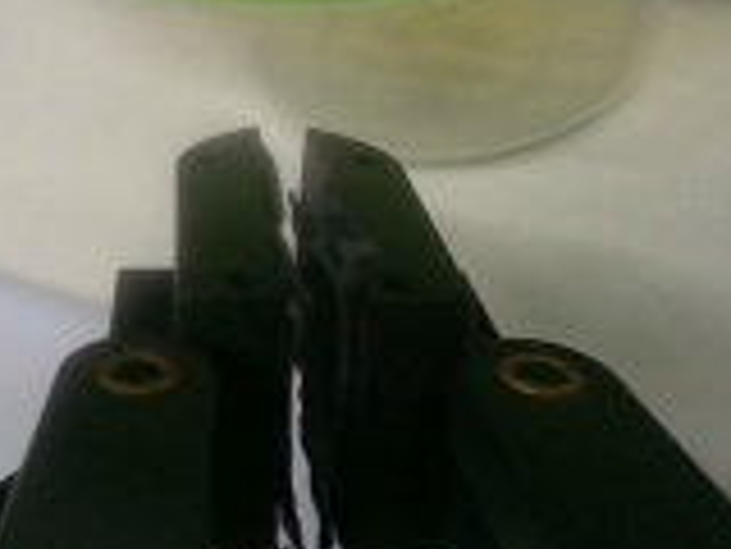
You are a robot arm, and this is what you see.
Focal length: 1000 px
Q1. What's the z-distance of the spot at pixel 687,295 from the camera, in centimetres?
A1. About 15 centimetres

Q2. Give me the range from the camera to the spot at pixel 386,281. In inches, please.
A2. About 3 inches

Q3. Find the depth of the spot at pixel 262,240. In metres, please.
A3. About 0.08 metres

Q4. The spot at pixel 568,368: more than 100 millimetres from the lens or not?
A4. No

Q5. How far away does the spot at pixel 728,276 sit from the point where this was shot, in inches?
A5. About 6 inches

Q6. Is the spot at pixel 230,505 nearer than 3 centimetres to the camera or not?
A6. No

